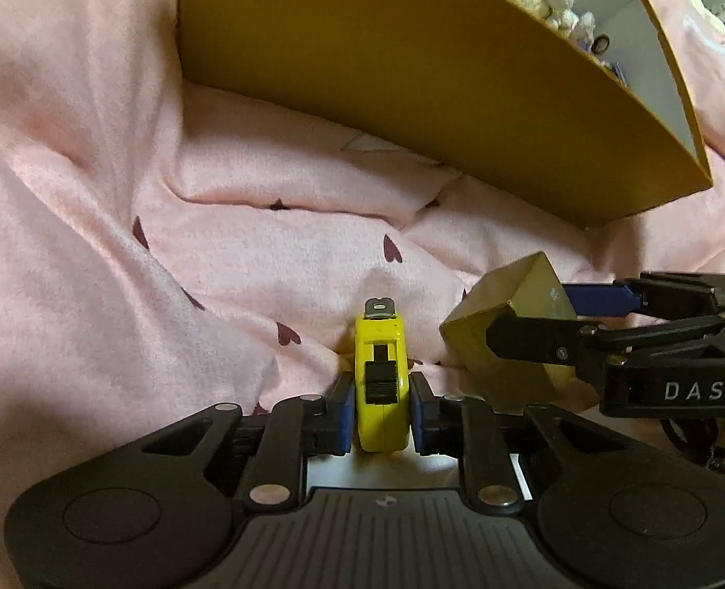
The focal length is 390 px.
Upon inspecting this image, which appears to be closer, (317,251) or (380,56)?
(380,56)

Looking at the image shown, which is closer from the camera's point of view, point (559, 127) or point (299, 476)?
point (299, 476)

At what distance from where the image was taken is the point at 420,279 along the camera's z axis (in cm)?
19.4

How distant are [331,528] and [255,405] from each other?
9.2cm

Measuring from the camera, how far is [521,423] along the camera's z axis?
0.089 metres

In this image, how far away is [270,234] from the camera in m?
0.169

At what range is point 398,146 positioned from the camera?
0.207 meters

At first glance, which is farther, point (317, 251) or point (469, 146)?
point (469, 146)

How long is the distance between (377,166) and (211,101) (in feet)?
0.312

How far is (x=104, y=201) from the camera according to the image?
0.103 meters

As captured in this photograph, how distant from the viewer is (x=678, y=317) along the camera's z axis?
15.1 centimetres

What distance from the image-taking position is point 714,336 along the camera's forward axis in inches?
3.66

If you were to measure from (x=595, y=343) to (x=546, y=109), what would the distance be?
109 millimetres

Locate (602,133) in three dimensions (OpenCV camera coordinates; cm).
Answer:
(11.9, -8.0, 15.4)

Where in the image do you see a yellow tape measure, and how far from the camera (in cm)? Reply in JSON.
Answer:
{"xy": [382, 384], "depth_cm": 13.7}

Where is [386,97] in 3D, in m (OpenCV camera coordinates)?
(0.011, -0.095, 0.169)

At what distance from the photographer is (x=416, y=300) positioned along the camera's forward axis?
19.1 centimetres

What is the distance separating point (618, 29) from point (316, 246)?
336 mm
